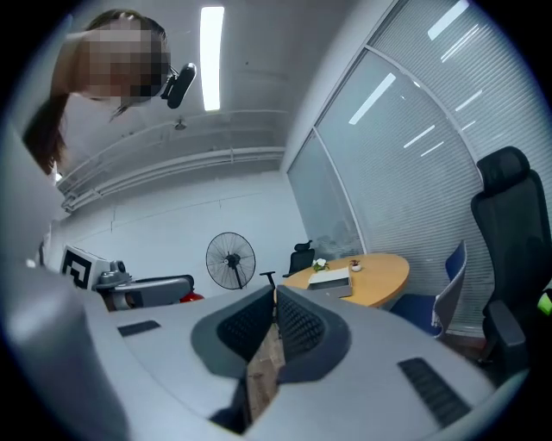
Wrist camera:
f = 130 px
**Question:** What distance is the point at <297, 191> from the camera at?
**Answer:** 87.8 inches

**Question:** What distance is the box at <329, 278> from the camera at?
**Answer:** 28.0 inches

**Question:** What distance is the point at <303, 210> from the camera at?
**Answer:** 86.9 inches

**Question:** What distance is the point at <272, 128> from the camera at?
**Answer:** 92.2 inches

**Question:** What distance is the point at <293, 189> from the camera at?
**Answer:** 92.9 inches

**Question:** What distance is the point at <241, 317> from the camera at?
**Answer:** 2.7 inches

